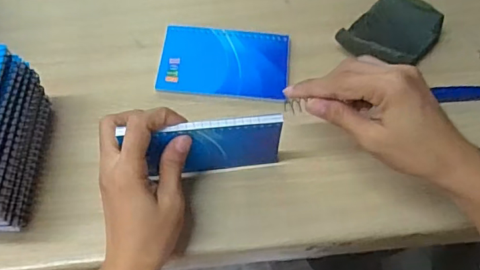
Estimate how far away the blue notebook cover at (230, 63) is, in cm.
48.3
